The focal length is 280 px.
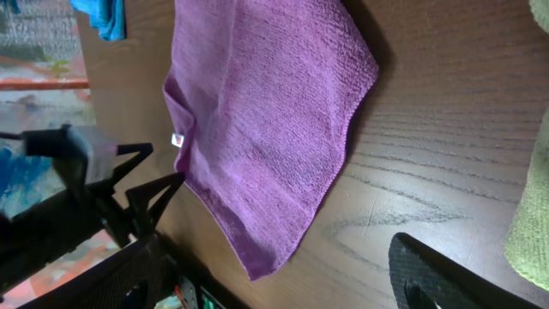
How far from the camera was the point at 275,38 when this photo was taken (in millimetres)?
238

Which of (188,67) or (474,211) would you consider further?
(188,67)

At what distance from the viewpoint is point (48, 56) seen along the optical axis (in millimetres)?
975

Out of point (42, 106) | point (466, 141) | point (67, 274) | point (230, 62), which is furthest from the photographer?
point (67, 274)

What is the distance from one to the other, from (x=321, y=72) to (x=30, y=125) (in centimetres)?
117.3

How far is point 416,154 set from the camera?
171mm

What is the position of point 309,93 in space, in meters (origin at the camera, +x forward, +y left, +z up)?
(0.225, -0.030, 0.048)

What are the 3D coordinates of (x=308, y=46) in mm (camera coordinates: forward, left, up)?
(210, -28, 80)

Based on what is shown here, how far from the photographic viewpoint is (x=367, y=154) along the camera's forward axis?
196 millimetres

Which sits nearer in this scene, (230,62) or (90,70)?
(230,62)

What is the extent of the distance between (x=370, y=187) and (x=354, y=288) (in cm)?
9.3

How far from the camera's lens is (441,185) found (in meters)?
0.16

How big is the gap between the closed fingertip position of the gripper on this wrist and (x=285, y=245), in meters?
0.20

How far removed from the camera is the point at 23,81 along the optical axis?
3.102ft

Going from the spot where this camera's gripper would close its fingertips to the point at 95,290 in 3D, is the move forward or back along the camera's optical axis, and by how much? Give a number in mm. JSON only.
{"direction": "back", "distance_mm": 34}

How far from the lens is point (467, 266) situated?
0.533 ft

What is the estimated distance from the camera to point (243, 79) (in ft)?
0.93

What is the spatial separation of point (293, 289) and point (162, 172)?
33.6cm

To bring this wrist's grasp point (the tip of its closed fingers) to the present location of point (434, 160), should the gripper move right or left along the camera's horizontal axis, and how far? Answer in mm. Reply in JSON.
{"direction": "right", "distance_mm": 97}

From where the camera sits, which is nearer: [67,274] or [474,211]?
[474,211]

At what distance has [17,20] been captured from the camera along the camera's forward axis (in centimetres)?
91.1

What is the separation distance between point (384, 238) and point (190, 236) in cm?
36.6

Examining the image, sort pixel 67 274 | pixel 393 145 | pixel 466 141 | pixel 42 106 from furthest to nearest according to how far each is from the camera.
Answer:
pixel 67 274
pixel 42 106
pixel 393 145
pixel 466 141

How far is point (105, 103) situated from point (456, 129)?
81.1cm

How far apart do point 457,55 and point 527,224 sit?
0.09 meters

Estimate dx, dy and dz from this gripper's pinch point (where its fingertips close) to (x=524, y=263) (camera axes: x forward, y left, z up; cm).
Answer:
(2.8, -11.3, -1.5)

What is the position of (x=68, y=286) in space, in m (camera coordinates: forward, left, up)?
(0.062, 0.046, -0.030)
